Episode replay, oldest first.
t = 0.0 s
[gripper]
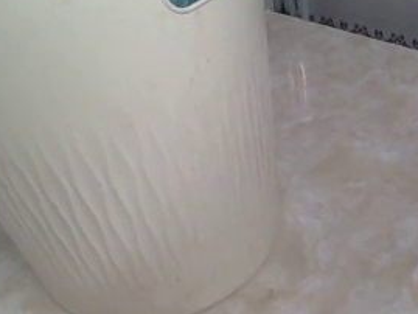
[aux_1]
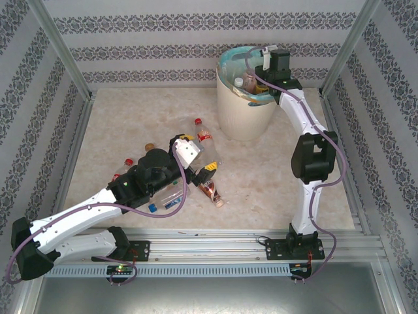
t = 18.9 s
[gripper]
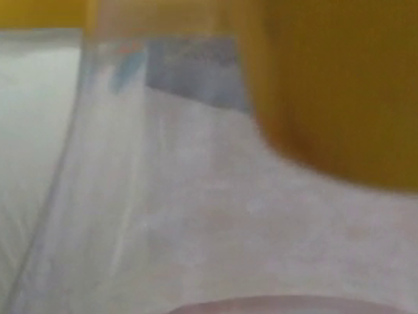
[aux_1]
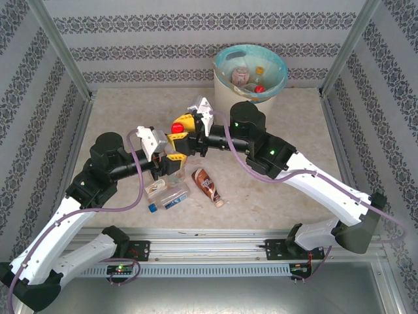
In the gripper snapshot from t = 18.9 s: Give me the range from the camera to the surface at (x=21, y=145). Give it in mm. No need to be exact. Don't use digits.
Four hundred one millimetres.
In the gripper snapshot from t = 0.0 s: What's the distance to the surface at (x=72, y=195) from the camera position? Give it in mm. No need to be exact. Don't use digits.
Three hundred eighty-three millimetres.
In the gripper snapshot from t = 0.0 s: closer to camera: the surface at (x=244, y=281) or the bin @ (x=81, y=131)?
The bin @ (x=81, y=131).
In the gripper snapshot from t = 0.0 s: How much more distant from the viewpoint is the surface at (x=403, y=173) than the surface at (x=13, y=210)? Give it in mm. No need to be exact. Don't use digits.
One hundred forty-three millimetres.
